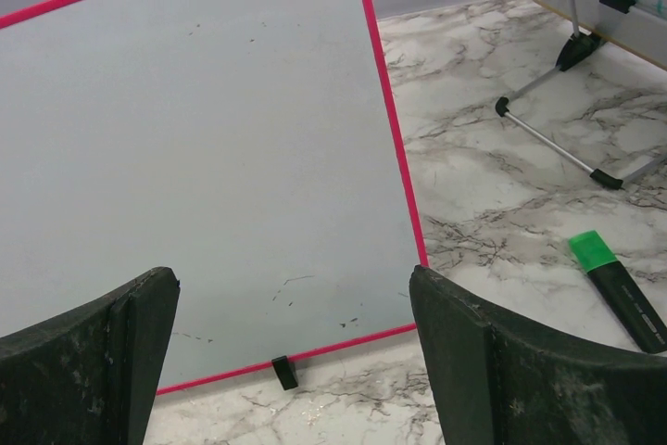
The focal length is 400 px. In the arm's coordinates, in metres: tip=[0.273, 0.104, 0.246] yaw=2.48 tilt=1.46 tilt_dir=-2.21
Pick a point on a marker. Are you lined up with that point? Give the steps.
Marker: pixel (613, 282)
Where the gripper would land if lowered straight down: (362, 395)
Gap right in the picture ≈ 0.214 m
Gap up in the picture ≈ 0.072 m
Picture right, in the arm's axes = (cos(yaw), sin(yaw)) = (cos(2.48), sin(2.48)) = (-0.789, 0.614)
Picture up, in the arm's axes = (-sin(yaw), cos(yaw)) = (-0.614, -0.789)
Move = gap right × picture right + gap up × picture up = 0.214 × (-0.789, 0.614) + 0.072 × (-0.614, -0.789) = (-0.213, 0.075) m
New position = tip + move = (0.273, 0.104) + (-0.213, 0.075) = (0.060, 0.179) m
Distance to move = √((-0.213)² + 0.075²) = 0.226 m
Lined up (within 0.02 m)? 0.226 ≥ 0.02, so no
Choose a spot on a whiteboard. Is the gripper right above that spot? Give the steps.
Whiteboard: pixel (149, 133)
Where the gripper would land if lowered straight down: (362, 395)
Gap right in the picture ≈ -0.110 m
Gap up in the picture ≈ 0.133 m
Picture right, in the arm's axes = (cos(yaw), sin(yaw)) = (cos(2.48), sin(2.48)) = (-0.789, 0.614)
Picture up, in the arm's axes = (-sin(yaw), cos(yaw)) = (-0.614, -0.789)
Move = gap right × picture right + gap up × picture up = -0.110 × (-0.789, 0.614) + 0.133 × (-0.614, -0.789) = (0.005, -0.172) m
New position = tip + move = (0.273, 0.104) + (0.005, -0.172) = (0.278, -0.068) m
Distance to move = √(0.005² + (-0.172)²) = 0.172 m
Lined up (within 0.02 m)? 0.172 ≥ 0.02, so no
